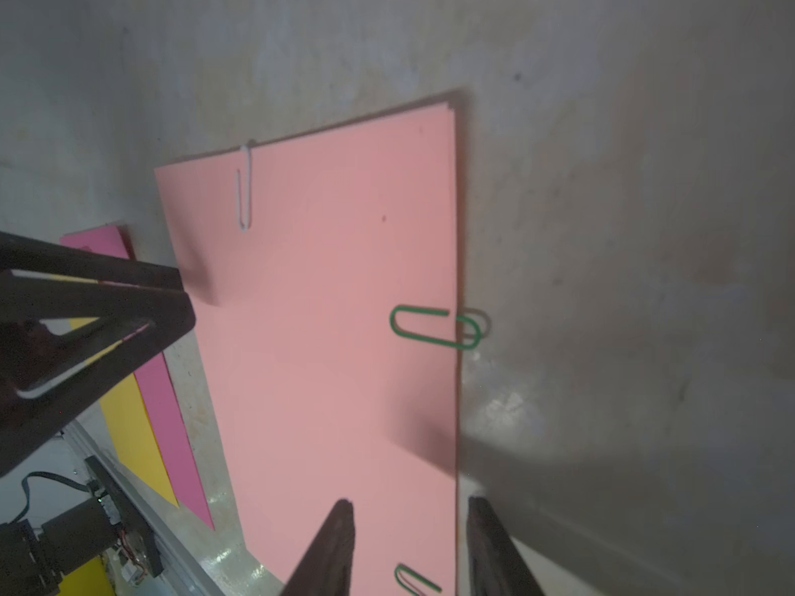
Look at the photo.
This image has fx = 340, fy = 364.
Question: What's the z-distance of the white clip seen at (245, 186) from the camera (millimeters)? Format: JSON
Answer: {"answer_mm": 117}

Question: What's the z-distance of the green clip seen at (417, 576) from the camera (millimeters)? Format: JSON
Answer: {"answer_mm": 119}

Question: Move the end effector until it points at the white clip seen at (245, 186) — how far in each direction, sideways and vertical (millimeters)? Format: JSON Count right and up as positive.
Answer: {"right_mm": -59, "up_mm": 72}

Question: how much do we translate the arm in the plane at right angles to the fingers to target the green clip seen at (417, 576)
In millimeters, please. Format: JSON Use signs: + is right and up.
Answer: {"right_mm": 1, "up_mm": -43}

